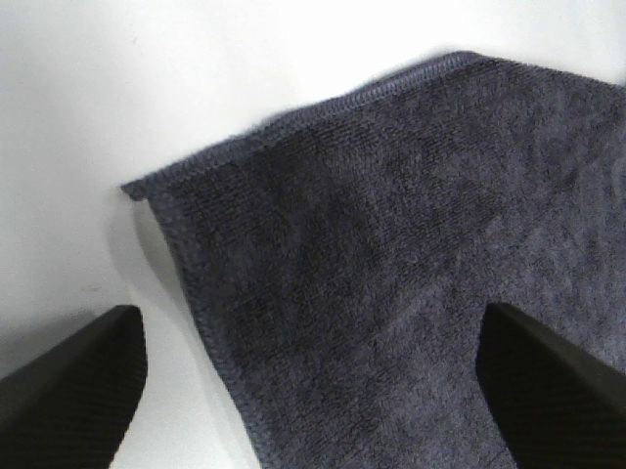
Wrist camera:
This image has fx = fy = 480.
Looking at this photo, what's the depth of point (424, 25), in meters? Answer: 0.178 m
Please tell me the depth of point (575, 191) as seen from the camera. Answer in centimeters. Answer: 23.3 cm
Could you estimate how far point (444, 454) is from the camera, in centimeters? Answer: 18.5 cm
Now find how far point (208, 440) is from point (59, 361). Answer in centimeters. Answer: 6.1 cm
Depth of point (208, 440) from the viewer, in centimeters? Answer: 13.5 cm
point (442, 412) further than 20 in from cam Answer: No
